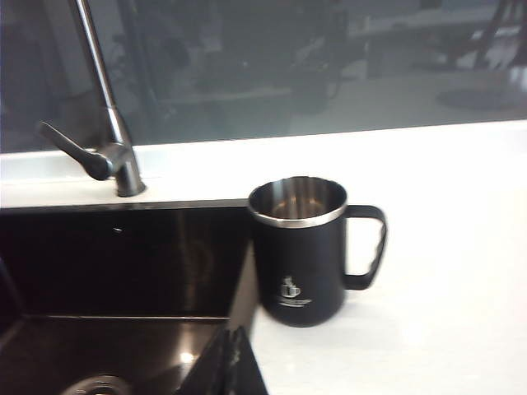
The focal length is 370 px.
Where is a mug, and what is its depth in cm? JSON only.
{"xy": [301, 252], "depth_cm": 28.2}
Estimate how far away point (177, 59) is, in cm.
59.4
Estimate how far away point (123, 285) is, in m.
0.597
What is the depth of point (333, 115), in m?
0.606
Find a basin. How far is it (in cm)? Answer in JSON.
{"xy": [116, 263], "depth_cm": 58.1}
